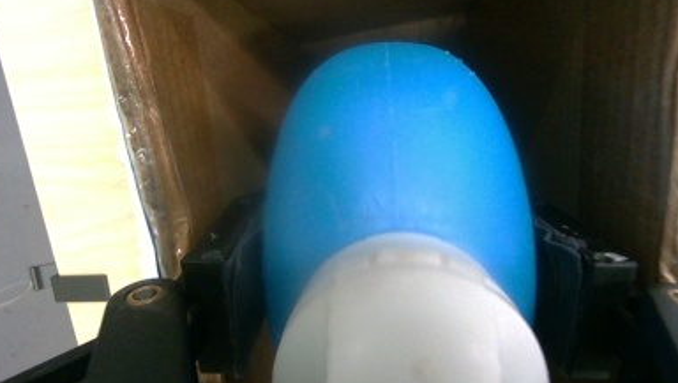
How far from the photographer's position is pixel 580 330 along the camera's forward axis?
65mm

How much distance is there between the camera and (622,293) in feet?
0.201

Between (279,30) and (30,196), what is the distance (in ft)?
3.758

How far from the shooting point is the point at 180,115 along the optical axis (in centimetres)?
8.4

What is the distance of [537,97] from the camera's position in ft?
0.358

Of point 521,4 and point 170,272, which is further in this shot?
point 521,4

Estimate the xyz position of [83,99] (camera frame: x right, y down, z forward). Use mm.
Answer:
(-174, -63, 264)

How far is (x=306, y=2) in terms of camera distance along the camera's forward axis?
0.136 metres

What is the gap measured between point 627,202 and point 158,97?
9.3 cm

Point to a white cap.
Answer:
[408, 323]

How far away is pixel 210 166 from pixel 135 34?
0.096ft

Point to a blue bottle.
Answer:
(399, 182)

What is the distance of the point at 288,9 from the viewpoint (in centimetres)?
14.0

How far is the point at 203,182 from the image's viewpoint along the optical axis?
0.259 ft

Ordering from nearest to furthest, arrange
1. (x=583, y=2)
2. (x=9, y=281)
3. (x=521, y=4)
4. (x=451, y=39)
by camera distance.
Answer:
1. (x=583, y=2)
2. (x=521, y=4)
3. (x=451, y=39)
4. (x=9, y=281)

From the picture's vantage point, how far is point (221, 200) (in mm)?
85

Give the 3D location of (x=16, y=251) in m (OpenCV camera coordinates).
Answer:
(-0.861, 0.161, 1.043)

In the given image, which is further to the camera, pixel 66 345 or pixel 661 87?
pixel 66 345

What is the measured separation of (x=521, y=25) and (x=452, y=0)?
0.189 ft
